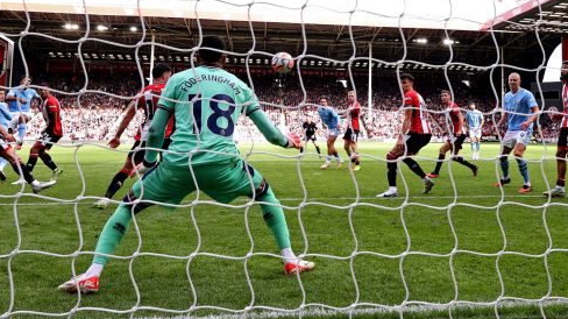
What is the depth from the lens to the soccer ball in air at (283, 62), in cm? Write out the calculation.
Edge pixels: (270, 63), (295, 63)
Actual span across the line of sight ≈ 17.7 cm
Span in pixels = 295 − 270 = 25 px
Focal length ≈ 530 px
Distance from the camera = focal length × actual span / span in pixels = 530 × 17.7 / 25 = 375.2 cm
